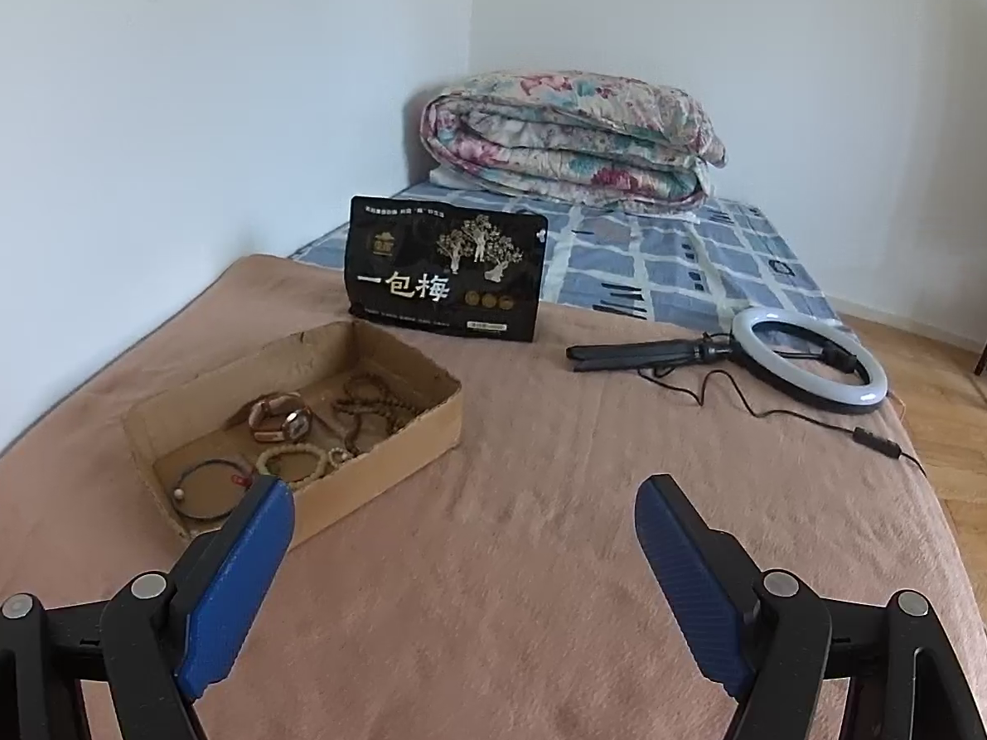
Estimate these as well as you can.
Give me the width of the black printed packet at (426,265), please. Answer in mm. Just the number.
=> 149
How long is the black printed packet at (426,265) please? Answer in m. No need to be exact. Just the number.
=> 0.23
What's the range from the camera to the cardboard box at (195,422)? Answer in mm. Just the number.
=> 412
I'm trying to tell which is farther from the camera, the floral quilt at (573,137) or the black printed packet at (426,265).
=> floral quilt
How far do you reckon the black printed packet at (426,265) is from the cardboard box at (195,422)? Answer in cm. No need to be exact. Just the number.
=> 31
